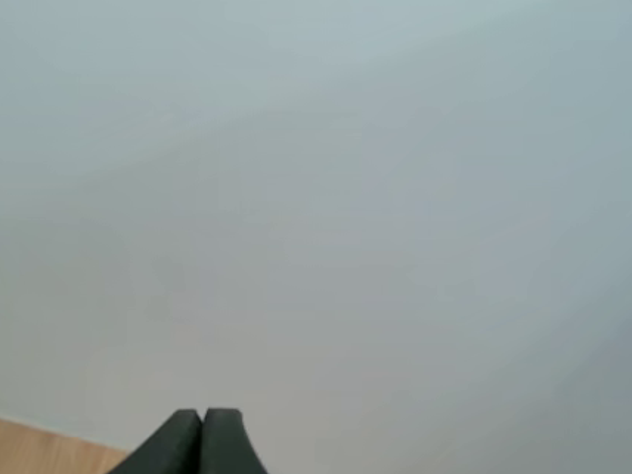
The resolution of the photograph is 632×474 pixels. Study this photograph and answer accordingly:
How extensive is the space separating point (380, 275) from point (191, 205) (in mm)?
147

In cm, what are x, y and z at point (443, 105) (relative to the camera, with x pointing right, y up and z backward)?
(8.4, 8.6, -39.2)

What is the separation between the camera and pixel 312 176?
1.317 feet

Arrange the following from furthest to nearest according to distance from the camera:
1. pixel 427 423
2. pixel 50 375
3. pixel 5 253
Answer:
pixel 427 423 → pixel 50 375 → pixel 5 253

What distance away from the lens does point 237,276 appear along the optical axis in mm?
422

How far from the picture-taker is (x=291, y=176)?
15.76 inches

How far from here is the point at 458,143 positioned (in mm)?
401

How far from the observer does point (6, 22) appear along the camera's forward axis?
0.355 meters

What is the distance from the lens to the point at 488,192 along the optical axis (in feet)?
1.357

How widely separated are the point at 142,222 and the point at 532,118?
27.7 centimetres

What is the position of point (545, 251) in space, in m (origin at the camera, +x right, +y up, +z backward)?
(0.167, -0.011, -0.431)

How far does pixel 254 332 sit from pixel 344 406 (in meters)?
0.100

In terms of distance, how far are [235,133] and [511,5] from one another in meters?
0.191

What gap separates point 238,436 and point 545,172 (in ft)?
1.196

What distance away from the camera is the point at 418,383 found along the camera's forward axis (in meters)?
0.460

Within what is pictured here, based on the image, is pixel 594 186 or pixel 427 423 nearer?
pixel 594 186

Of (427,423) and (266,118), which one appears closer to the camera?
(266,118)

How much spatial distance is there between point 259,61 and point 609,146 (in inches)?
9.63

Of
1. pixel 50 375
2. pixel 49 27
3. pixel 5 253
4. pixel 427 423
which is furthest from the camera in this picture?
pixel 427 423

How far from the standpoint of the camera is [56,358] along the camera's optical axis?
436mm

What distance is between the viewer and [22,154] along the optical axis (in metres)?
0.383

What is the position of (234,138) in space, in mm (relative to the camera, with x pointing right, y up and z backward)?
(-56, 67, -389)

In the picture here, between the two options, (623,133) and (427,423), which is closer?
(623,133)
